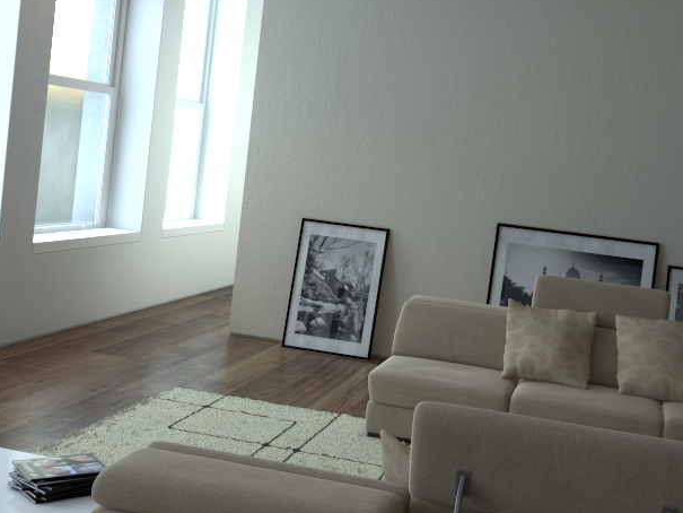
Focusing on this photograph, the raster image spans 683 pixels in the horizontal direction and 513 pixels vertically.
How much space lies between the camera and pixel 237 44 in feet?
33.0

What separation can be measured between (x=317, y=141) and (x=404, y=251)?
1.09m

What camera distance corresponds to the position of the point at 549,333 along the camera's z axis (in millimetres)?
5612

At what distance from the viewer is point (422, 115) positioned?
24.6ft

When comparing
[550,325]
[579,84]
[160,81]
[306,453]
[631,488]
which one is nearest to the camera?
[631,488]

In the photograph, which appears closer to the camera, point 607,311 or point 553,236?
point 607,311

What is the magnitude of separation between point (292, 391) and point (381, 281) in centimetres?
148

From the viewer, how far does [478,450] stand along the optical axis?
2.48m

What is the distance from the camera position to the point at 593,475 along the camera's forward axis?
2410 mm

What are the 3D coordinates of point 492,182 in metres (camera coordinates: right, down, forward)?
(1.13, -0.55, 7.39)

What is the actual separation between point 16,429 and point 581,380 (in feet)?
9.68

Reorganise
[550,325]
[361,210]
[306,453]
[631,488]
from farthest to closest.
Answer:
1. [361,210]
2. [550,325]
3. [306,453]
4. [631,488]

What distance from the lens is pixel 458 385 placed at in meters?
5.35

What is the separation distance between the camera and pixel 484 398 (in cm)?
529

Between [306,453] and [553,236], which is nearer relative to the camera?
[306,453]

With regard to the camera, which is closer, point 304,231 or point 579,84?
point 579,84

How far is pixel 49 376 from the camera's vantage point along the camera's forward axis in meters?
6.20

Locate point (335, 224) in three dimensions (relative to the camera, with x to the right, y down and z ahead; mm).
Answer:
(-41, -249, 7730)

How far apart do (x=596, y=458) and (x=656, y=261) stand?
16.3ft

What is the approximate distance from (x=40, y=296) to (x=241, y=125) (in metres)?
3.64

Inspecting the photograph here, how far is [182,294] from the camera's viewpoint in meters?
9.50

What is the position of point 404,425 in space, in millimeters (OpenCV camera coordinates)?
(343, 904, 5426)

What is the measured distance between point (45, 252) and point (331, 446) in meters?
2.97
